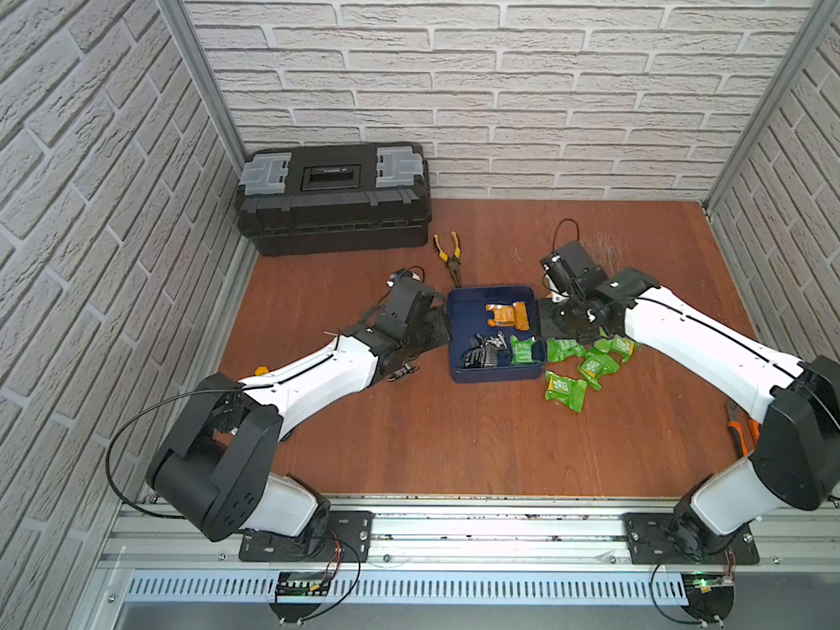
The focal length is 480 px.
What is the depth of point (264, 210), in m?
0.989
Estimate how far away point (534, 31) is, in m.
0.929
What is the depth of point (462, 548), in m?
0.752
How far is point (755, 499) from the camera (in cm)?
54.1
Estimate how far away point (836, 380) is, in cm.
45.3
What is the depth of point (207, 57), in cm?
96.3
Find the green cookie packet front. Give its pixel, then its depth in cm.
(594, 365), 92.7 cm
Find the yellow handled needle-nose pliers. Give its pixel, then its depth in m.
(453, 261), 1.103 m
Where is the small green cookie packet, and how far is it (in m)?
(523, 350), 0.942 m
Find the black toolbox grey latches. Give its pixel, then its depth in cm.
(345, 196), 99.9 cm
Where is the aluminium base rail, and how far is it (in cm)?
(428, 570), 73.3 cm
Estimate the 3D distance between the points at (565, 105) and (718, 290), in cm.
53.8
